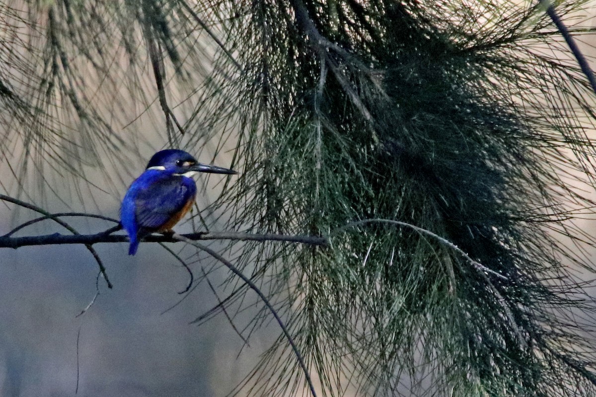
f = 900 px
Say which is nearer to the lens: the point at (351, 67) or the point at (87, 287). the point at (351, 67)
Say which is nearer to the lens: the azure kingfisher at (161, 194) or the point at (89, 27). the point at (89, 27)
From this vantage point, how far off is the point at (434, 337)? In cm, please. 77.4 cm
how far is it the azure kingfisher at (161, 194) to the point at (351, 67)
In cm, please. 22.3 cm
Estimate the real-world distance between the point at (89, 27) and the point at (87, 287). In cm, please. 48.6 cm
